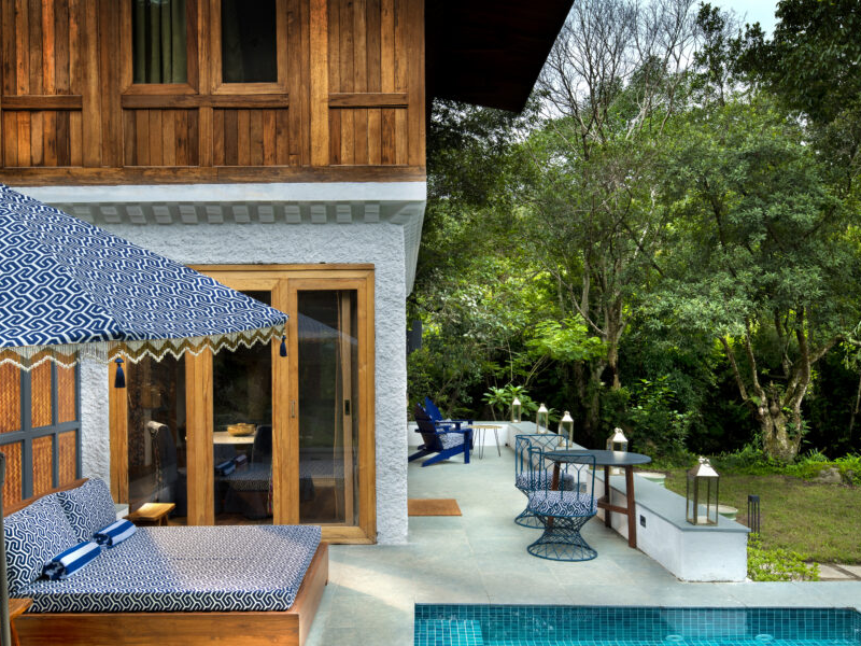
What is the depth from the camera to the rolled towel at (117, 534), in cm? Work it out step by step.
Edge pixels: (97, 543), (133, 523)
Physical span parallel to the image plane ≈ 27.6 cm
Span in pixels = √((133 - 97)² + (543 - 523)²) = 41 px
Focal length ≈ 740 px
Depth = focal length · physical span / span in pixels = 740 · 27.6 / 41 = 498.1 cm
